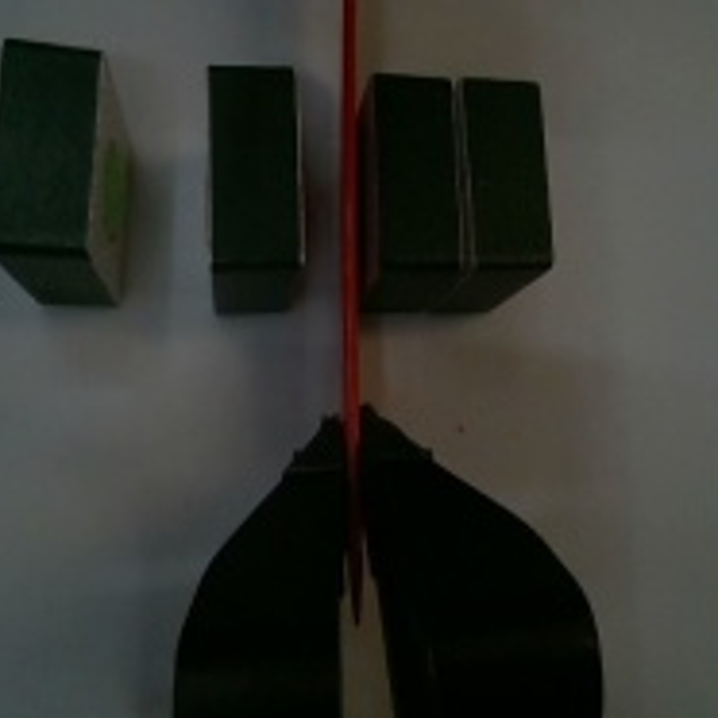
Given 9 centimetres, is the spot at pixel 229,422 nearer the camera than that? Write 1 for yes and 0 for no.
0
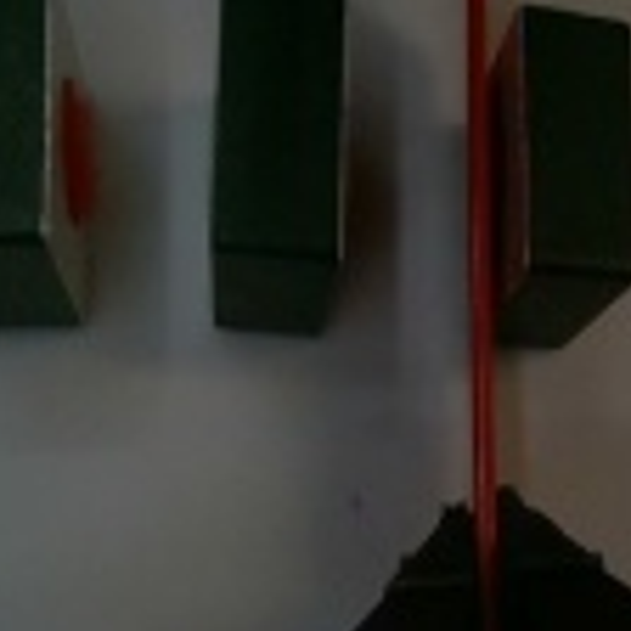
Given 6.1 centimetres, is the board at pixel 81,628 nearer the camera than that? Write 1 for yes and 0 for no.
0
